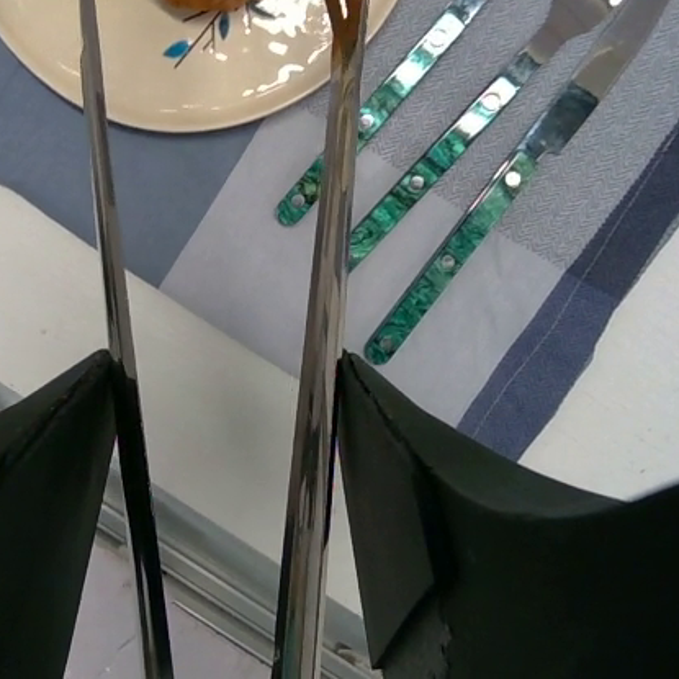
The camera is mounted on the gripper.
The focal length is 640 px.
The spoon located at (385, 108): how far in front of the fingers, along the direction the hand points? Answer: That'd be 6.4 inches.
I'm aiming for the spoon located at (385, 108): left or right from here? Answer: Right for the spoon located at (385, 108).
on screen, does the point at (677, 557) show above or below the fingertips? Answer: The point at (677, 557) appears below the fingertips in the image.
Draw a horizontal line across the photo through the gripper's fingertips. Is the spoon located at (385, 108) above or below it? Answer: The spoon located at (385, 108) appears above the gripper's fingertips in the photo.
